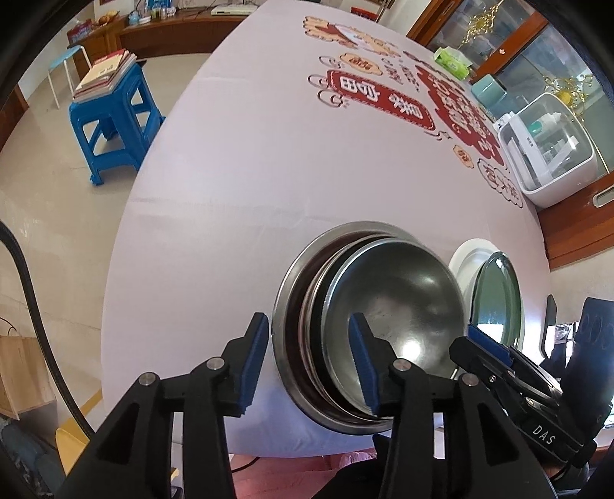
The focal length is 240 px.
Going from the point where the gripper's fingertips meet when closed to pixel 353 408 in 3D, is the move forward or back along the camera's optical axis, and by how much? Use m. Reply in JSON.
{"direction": "back", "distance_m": 0.023}

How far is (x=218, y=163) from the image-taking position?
0.200 m

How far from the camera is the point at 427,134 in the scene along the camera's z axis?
31.3cm

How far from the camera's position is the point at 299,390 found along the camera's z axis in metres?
0.115

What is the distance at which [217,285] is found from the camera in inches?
6.83

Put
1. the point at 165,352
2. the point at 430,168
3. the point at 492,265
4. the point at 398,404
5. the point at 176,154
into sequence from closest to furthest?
the point at 398,404
the point at 165,352
the point at 176,154
the point at 492,265
the point at 430,168

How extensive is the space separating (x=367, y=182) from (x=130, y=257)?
9.61 inches

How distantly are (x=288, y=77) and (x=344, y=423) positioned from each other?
0.392m

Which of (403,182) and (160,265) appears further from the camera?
(403,182)

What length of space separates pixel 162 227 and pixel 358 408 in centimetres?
19.4

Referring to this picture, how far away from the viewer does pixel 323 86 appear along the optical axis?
274mm

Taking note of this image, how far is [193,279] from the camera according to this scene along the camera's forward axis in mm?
169

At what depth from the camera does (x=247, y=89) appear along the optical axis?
0.236 metres

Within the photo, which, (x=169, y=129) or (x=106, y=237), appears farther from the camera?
(x=106, y=237)

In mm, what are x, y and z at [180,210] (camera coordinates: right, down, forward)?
(-107, -43, 179)

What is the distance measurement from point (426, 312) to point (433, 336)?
18mm

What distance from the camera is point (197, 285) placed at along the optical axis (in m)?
0.169

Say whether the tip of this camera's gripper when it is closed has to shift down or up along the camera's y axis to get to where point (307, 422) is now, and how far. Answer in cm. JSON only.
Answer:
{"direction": "down", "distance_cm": 9.8}

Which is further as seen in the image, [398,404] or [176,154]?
[176,154]

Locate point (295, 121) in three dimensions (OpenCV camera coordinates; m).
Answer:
(-0.012, -0.161, 0.239)

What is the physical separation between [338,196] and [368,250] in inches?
4.33

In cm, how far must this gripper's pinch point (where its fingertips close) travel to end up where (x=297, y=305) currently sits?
1.3

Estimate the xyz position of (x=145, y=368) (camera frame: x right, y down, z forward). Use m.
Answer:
(-0.126, 0.084, 0.139)

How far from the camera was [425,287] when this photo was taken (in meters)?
0.149

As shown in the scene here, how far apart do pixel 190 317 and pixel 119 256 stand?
0.273 feet

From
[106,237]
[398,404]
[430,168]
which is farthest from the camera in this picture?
[106,237]

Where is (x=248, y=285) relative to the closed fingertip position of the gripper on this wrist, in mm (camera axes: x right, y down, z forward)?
(-45, -16, 50)
